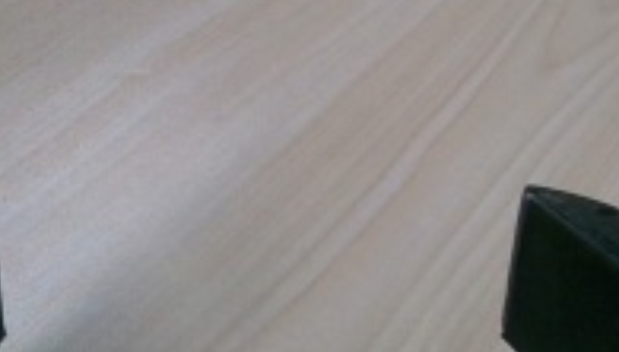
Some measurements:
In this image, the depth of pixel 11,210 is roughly 136mm.
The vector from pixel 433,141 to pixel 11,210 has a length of 109mm.
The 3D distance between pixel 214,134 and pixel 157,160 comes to 16mm.
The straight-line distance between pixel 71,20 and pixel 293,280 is 84mm.
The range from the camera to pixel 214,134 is 164mm.
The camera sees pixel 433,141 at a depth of 189mm.
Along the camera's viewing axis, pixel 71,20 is 166mm out.
